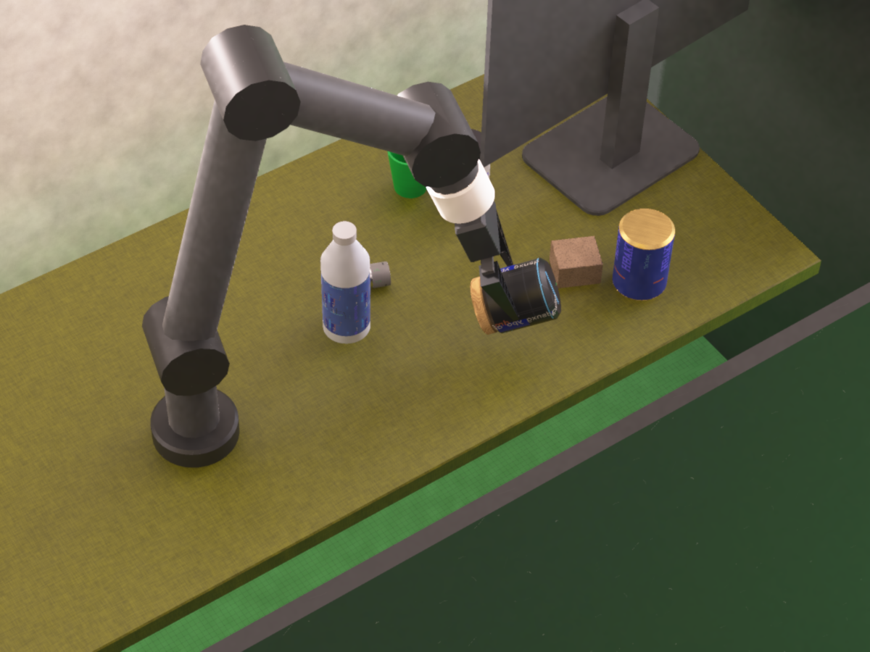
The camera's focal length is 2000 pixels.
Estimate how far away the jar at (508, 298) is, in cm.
253.5
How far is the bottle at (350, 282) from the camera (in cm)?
254.2
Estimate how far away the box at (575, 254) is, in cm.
272.3
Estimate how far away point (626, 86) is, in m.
2.741
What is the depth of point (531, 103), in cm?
265.8
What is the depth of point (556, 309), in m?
2.533
